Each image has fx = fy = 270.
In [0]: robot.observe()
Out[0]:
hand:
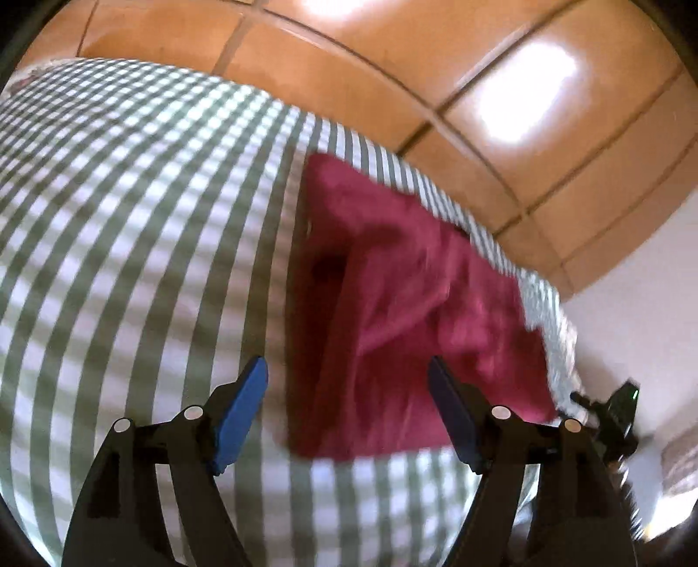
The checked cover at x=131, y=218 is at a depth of 13.5 centimetres.
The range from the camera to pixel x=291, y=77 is 33.0 centimetres.
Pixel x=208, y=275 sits 15.5 centimetres from the camera.
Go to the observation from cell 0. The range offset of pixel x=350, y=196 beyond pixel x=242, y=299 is 9.8 centimetres.
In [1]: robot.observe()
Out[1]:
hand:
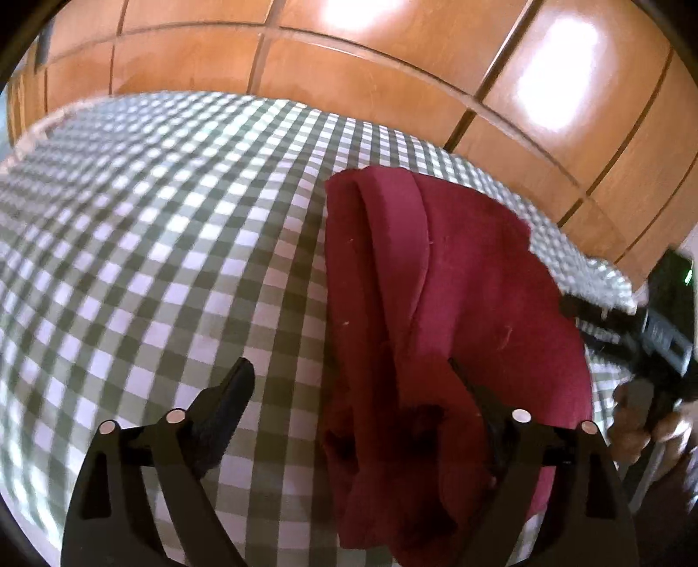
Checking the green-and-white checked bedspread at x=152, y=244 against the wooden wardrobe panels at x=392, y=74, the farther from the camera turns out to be the wooden wardrobe panels.
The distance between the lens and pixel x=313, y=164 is 26.6 centimetres.
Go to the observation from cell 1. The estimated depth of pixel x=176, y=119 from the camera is 23.7 centimetres.
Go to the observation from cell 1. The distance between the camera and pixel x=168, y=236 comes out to 16.0 centimetres.
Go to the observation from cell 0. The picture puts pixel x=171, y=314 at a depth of 12.8 centimetres.
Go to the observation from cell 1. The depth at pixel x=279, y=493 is 10.0 centimetres.
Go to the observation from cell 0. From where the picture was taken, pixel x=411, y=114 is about 40.6 centimetres away.
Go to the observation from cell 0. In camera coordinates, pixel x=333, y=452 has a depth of 13.4 centimetres.
